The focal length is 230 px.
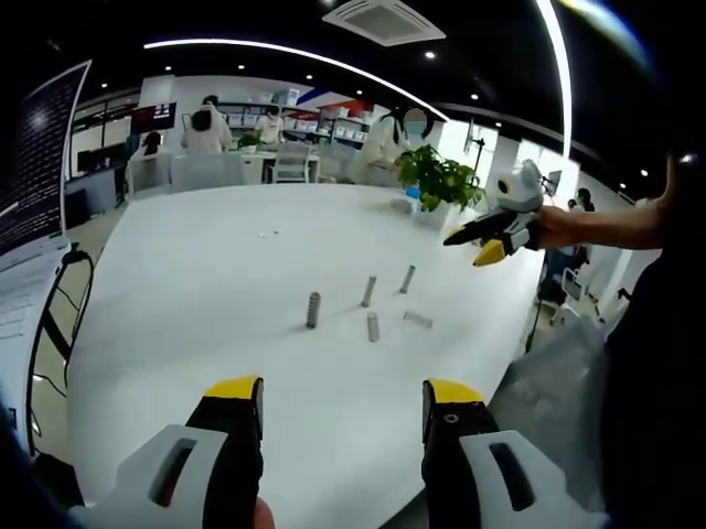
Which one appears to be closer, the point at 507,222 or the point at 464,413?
the point at 464,413

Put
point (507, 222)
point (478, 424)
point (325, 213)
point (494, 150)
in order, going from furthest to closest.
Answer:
point (494, 150), point (325, 213), point (507, 222), point (478, 424)

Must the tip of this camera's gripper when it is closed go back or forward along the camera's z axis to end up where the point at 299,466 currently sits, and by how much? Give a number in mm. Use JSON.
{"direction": "forward", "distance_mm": 45}

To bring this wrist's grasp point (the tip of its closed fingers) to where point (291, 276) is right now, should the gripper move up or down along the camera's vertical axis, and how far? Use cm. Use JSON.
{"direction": "up", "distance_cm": 5.5}

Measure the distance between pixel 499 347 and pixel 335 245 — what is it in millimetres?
440

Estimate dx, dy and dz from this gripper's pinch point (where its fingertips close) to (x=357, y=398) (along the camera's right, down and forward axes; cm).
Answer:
(0.9, 8.5, 12.7)

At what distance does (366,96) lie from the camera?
4.951 meters

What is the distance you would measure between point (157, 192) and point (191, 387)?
1816 mm

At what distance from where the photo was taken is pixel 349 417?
8.64 inches

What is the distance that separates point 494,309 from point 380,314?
0.301 meters

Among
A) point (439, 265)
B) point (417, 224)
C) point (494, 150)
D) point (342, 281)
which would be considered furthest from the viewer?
point (494, 150)

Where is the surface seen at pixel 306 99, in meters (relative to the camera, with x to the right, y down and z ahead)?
(-1.011, -4.305, 4.508)

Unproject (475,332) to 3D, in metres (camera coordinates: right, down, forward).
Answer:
(0.242, 0.109, 0.381)

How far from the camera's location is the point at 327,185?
1.264 meters

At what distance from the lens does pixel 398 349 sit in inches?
12.60

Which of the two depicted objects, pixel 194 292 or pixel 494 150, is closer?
pixel 194 292

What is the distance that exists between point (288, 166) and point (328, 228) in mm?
2606

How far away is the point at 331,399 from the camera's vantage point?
0.774 ft

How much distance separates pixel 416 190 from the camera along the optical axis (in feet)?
4.752

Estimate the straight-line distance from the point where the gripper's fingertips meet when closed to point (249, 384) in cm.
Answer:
5.4

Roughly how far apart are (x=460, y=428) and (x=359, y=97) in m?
6.858

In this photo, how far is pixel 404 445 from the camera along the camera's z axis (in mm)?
195

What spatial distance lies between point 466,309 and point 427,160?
64.8 cm

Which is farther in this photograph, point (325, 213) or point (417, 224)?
point (417, 224)

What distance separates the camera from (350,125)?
16.438 ft

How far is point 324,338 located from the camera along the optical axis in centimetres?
31.4

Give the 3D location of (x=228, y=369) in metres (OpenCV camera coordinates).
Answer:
(-0.141, 0.114, 0.236)
